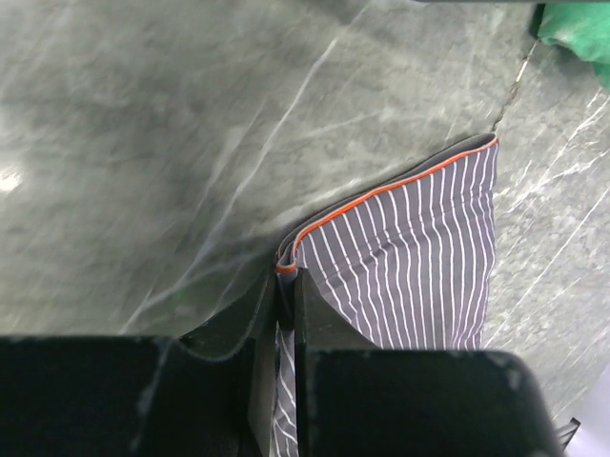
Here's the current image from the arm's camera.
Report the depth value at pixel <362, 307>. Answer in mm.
It's roughly 198 millimeters from the lens.

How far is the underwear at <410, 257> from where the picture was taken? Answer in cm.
Maybe 20.9 centimeters.

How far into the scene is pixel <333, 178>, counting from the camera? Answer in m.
About 0.166 meters from the camera.

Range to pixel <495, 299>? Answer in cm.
It's roughly 29.8 centimeters from the lens.

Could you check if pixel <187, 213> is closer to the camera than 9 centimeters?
Nope.

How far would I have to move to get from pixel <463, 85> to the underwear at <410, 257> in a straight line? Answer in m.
0.093 meters

